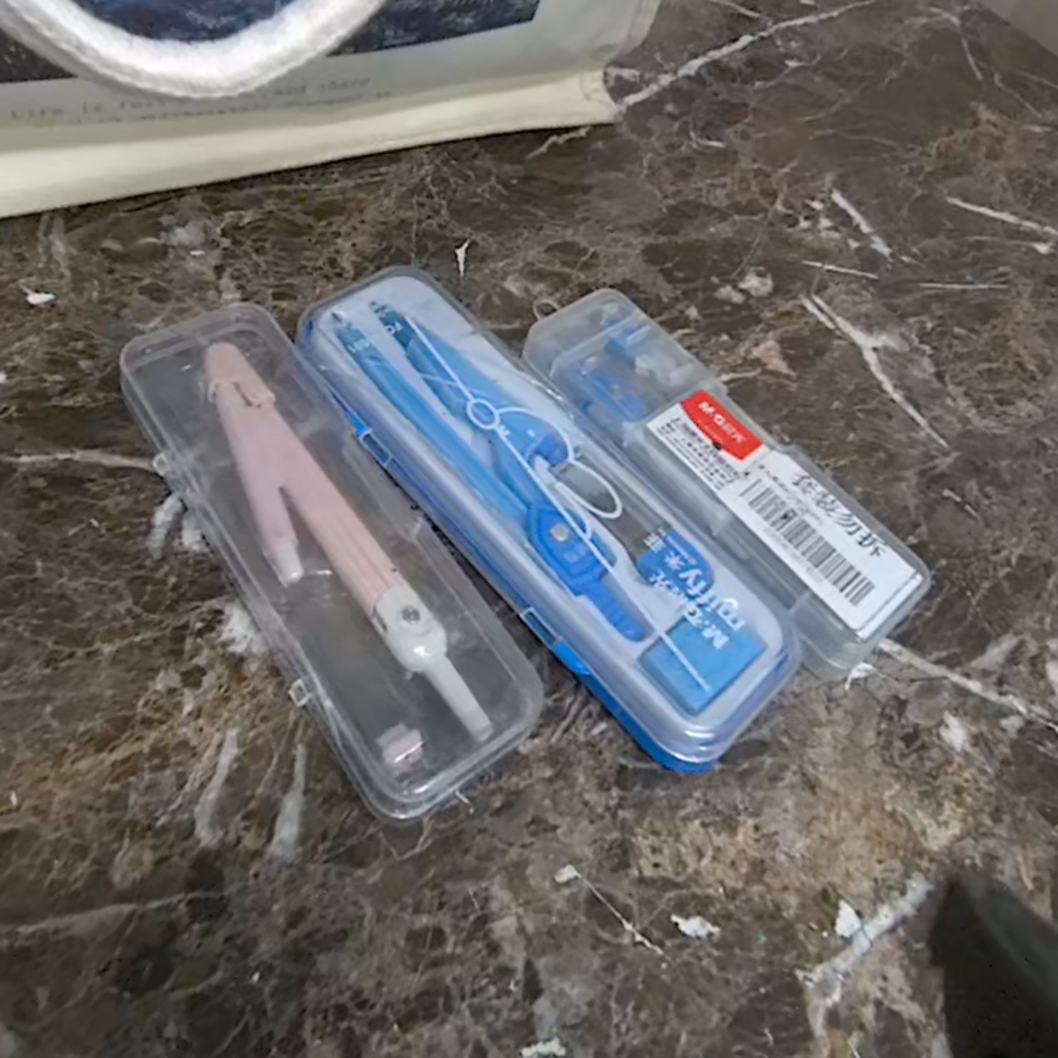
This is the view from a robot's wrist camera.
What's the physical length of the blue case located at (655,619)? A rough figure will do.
16 centimeters.
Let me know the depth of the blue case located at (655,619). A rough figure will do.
24 centimeters.
